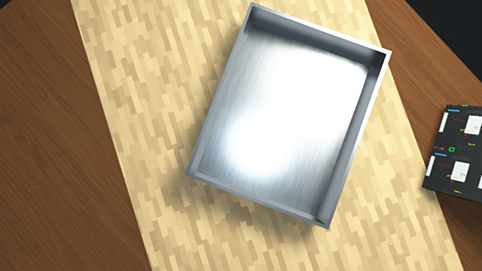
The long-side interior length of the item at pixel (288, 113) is 9.2 in.
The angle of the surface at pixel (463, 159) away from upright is 39 deg.
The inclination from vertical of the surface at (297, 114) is 90 deg.
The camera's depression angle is 86 deg.
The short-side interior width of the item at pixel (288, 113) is 7.3 in.
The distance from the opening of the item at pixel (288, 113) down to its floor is 2.5 in.
